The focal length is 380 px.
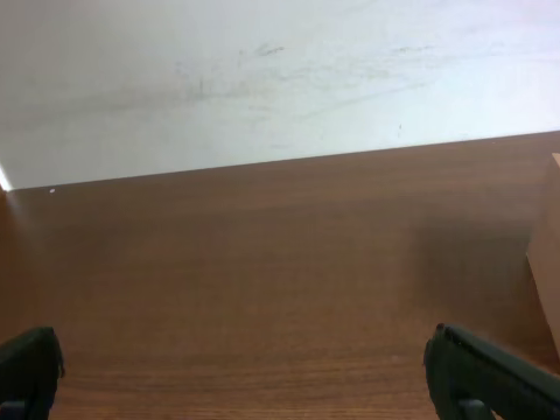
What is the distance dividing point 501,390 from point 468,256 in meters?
0.334

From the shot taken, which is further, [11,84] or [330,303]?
[11,84]

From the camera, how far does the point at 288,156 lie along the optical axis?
2.058ft

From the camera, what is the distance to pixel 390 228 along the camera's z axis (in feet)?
1.411

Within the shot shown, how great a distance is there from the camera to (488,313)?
0.313 m

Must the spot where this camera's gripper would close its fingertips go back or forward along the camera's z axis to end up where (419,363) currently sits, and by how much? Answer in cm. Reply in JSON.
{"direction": "forward", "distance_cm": 18.4}

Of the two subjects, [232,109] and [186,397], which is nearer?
[186,397]

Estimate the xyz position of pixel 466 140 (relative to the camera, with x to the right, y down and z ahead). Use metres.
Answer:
(0.286, -0.108, 0.609)

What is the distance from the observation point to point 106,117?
599 millimetres

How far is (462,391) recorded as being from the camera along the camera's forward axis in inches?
3.33

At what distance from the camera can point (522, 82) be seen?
565mm

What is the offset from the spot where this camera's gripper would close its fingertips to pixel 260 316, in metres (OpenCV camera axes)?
(-0.009, 0.060, 0.237)

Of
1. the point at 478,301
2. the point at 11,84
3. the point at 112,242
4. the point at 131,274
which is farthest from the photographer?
the point at 11,84

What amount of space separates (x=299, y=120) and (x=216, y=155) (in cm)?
14.8

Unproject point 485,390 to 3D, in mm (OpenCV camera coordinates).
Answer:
(40, 35, 76)

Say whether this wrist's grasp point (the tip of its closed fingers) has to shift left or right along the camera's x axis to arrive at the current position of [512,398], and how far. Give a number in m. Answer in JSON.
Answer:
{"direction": "right", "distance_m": 0.049}

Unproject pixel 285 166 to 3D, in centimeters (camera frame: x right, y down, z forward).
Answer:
(0.7, -6.9, 60.6)

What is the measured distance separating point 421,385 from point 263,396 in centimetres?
10.9

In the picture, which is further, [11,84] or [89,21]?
[11,84]

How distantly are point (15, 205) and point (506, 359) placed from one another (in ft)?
2.358

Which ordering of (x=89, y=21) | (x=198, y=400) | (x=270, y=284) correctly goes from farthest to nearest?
1. (x=89, y=21)
2. (x=270, y=284)
3. (x=198, y=400)

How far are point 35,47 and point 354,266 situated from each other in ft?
1.860

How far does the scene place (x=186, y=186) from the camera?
589 millimetres

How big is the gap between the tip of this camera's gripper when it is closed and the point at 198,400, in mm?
206

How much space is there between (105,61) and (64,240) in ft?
0.918

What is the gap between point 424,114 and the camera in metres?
0.590

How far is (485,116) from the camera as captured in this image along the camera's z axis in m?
0.590
